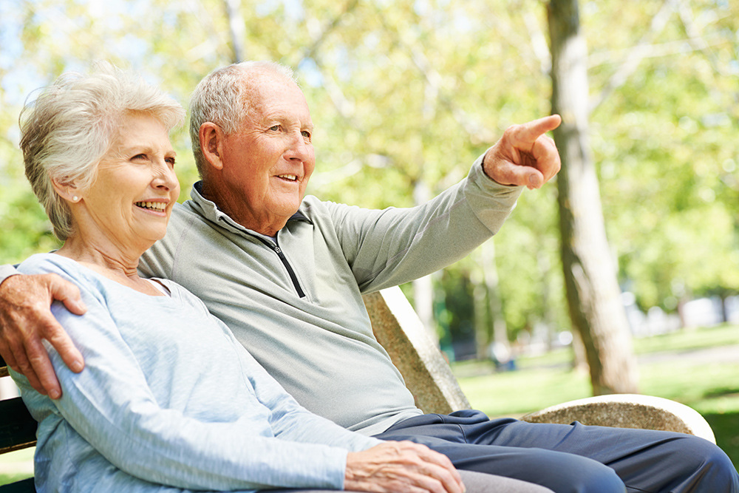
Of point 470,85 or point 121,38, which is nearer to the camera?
point 121,38

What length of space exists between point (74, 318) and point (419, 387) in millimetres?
1621

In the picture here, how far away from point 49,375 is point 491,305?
29729 millimetres

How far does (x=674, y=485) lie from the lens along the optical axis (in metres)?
2.08

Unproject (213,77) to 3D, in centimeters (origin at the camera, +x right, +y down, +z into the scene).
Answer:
(-58, -63, 266)

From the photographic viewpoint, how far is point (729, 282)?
92.4ft

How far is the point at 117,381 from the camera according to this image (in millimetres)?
1616

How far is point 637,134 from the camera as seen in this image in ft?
51.7

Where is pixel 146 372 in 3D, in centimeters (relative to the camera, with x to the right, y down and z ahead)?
(-56, 32, 178)

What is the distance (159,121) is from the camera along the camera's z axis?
2.11 meters

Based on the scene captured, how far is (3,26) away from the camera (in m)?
11.3

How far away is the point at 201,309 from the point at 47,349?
22.0 inches

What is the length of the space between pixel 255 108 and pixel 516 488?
1.58m

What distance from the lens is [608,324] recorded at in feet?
26.0

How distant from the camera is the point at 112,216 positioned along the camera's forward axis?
6.51ft

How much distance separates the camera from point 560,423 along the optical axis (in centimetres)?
249

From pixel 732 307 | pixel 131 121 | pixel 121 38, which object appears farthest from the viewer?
pixel 732 307

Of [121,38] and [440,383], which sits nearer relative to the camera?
[440,383]

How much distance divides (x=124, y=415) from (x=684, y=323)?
46.2 meters

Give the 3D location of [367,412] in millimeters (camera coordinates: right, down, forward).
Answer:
(-6, 540, 2316)

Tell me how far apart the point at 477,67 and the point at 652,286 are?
2577cm

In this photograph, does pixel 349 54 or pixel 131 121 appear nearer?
pixel 131 121

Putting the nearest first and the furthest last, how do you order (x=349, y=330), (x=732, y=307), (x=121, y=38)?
(x=349, y=330) → (x=121, y=38) → (x=732, y=307)
